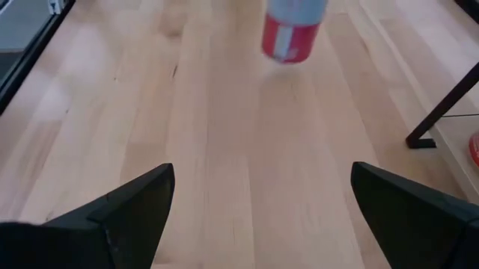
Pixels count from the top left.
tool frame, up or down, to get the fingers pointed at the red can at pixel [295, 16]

up

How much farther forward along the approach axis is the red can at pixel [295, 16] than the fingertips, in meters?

0.191 m

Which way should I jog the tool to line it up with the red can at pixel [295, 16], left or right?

right

